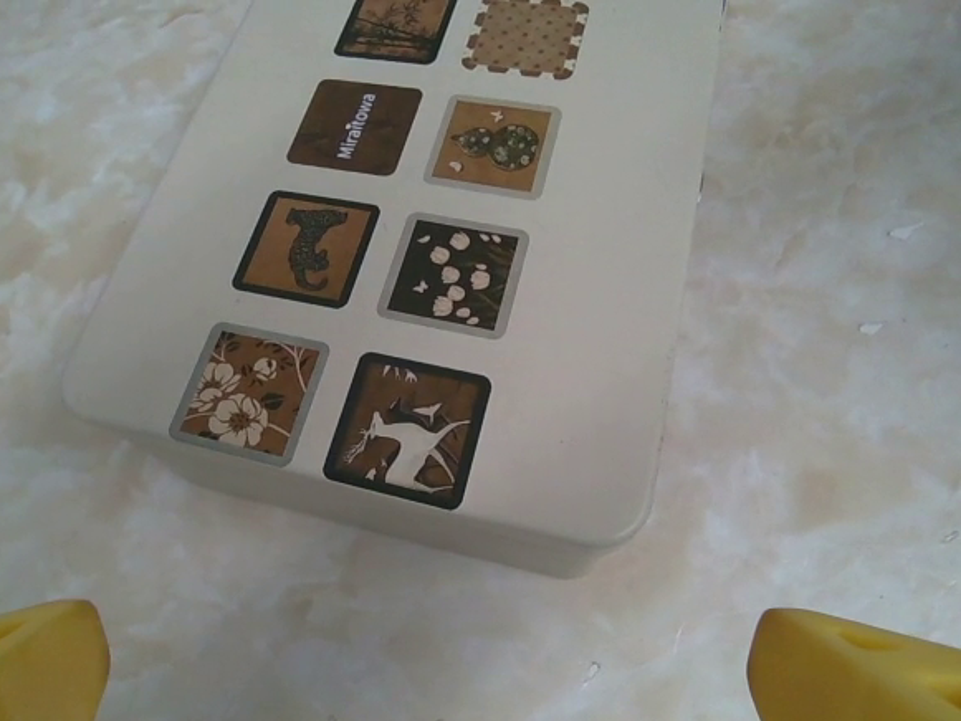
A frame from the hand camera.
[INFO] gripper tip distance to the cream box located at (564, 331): 115 mm
